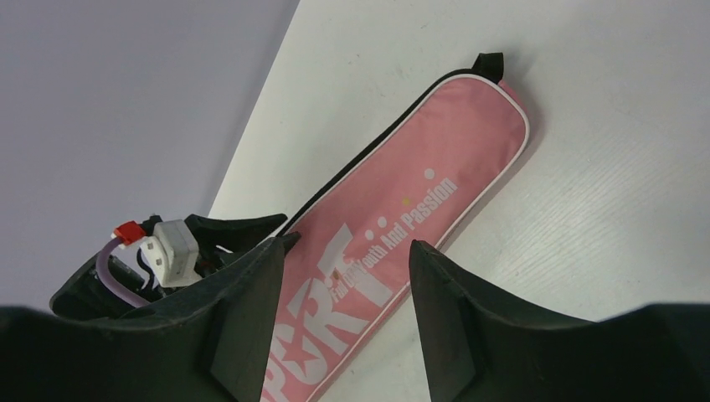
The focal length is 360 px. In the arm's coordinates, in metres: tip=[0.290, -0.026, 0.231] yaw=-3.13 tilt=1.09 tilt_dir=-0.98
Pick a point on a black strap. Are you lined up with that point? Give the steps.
Black strap: at (486, 67)
Spot straight below the gripper: (545, 215)
Offset right in the picture ≈ -0.044 m
Offset up in the picture ≈ 0.133 m
Picture right, in the arm's axes = (cos(yaw), sin(yaw)) = (cos(-3.13), sin(-3.13)) = (-1.000, -0.012)
Picture up, in the arm's axes = (-sin(yaw), cos(yaw)) = (0.012, -1.000)
Move = offset right × picture right + offset up × picture up = -0.044 × (-1.000, -0.012) + 0.133 × (0.012, -1.000) = (0.046, -0.132) m
New position = tip + move = (0.290, -0.026) + (0.046, -0.132) = (0.336, -0.158) m
Length of the move = √(0.046² + (-0.132)²) = 0.140 m
Lined up (within 0.02 m)? 0.140 ≥ 0.02, so no
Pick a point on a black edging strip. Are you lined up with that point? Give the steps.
Black edging strip: at (460, 71)
Spot straight below the gripper: (545, 215)
Offset right in the picture ≈ -0.076 m
Offset up in the picture ≈ 0.138 m
Picture right, in the arm's axes = (cos(yaw), sin(yaw)) = (cos(-3.13), sin(-3.13)) = (-1.000, -0.012)
Picture up, in the arm's axes = (-sin(yaw), cos(yaw)) = (0.012, -1.000)
Move = offset right × picture right + offset up × picture up = -0.076 × (-1.000, -0.012) + 0.138 × (0.012, -1.000) = (0.078, -0.137) m
New position = tip + move = (0.290, -0.026) + (0.078, -0.137) = (0.368, -0.163) m
Length of the move = √(0.078² + (-0.137)²) = 0.158 m
Lined up (within 0.02 m)? 0.158 ≥ 0.02, so no
